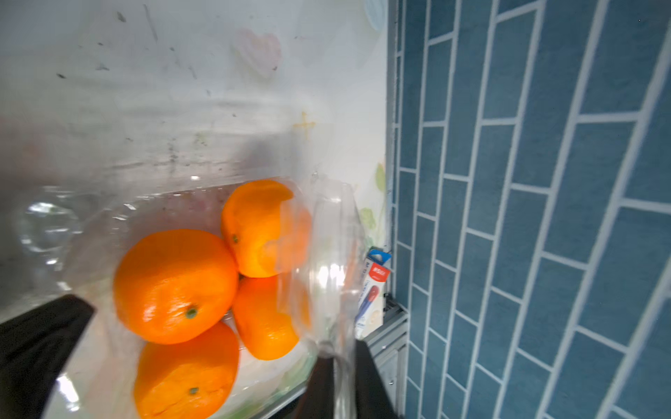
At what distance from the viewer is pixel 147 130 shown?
174 mm

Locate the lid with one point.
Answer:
[327,224]

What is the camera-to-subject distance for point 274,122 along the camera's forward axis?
8.96 inches

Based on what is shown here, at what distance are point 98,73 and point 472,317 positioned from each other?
0.461 m

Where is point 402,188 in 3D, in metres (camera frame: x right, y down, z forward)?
(0.110, -0.043, 0.404)

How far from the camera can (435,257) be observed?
0.379 meters

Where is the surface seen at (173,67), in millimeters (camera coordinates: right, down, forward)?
(-122, -103, 175)

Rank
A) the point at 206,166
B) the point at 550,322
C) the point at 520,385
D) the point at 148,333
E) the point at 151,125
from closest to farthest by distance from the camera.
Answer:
1. the point at 148,333
2. the point at 151,125
3. the point at 206,166
4. the point at 550,322
5. the point at 520,385

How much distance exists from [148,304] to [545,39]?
387 millimetres

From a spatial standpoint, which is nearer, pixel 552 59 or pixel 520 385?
pixel 552 59

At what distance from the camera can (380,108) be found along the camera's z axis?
0.996 ft

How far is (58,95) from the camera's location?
0.146 meters

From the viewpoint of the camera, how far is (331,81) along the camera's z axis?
0.254 m

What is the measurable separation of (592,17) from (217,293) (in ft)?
1.219

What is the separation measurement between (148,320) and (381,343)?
1.242ft

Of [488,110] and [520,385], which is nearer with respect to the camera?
[488,110]

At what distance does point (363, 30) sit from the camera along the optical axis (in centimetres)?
26.4

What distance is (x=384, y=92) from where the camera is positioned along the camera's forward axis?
302mm
